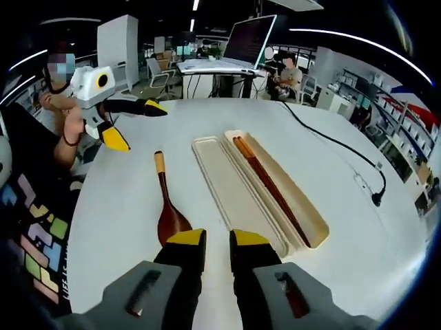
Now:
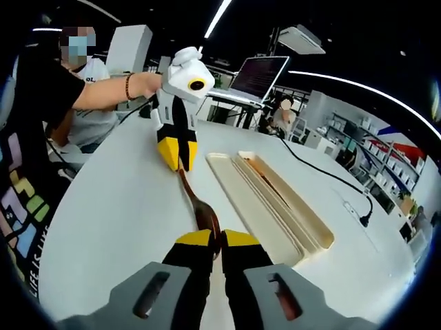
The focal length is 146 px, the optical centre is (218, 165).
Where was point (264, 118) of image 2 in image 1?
[272, 79]
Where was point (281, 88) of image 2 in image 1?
[285, 47]
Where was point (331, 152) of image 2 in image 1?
[346, 110]
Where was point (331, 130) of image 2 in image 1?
[343, 87]
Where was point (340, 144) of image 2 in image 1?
[354, 101]
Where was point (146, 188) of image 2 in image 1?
[133, 193]
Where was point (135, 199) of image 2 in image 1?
[125, 206]
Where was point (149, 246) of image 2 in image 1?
[137, 247]
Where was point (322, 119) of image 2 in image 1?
[332, 76]
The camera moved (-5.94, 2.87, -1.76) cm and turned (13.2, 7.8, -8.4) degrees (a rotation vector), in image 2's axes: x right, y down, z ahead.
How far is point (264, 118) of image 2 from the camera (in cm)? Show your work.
In image 1: (272, 79)
Lens distortion: too large to triangulate
Depth by eye ≈ 215.4 cm
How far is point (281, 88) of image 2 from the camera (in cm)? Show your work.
In image 1: (285, 47)
Lens distortion: too large to triangulate
Depth by eye ≈ 518.2 cm
